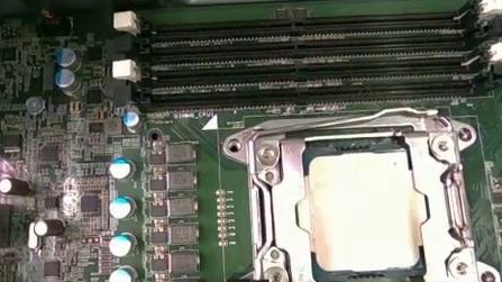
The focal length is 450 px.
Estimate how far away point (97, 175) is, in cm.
17.8
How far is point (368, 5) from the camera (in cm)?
19.1
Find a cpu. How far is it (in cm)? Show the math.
Position in the image: (363, 209)
Opposite edges: (362, 152), (369, 271)
Size in pixels = √((369 - 362)² + (271 - 152)²) = 119 px
Physical size ≈ 4.4 cm
Depth = focal length · physical size / size in pixels = 450 · 4.4 / 119 = 16.6 cm
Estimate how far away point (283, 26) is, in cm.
19.0
